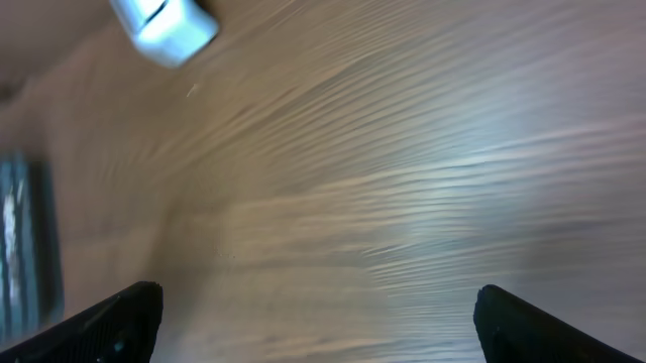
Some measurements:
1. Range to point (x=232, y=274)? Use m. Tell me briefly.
The distance from the camera to point (x=232, y=274) is 0.424 m.
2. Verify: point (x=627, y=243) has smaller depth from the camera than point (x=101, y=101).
Yes
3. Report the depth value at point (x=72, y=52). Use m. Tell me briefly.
Measured from the camera, point (x=72, y=52) is 0.643 m away.
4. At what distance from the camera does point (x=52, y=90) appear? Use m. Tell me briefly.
The scene depth at point (x=52, y=90) is 0.681 m.
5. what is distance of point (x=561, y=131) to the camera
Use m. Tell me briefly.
Point (x=561, y=131) is at a depth of 0.256 m.
